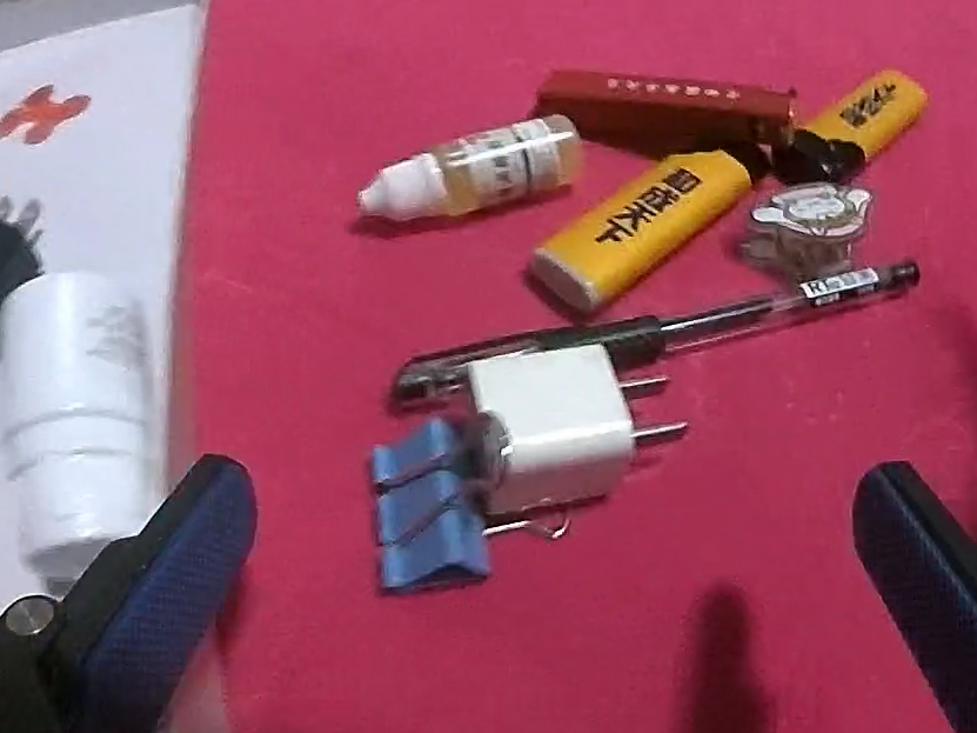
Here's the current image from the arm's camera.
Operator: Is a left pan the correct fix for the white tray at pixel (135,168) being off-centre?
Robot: yes
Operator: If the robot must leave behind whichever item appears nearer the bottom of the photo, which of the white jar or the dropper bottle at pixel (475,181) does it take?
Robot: the dropper bottle
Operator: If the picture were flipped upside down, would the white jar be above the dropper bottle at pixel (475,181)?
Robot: yes
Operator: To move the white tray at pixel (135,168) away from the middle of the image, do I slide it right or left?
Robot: left
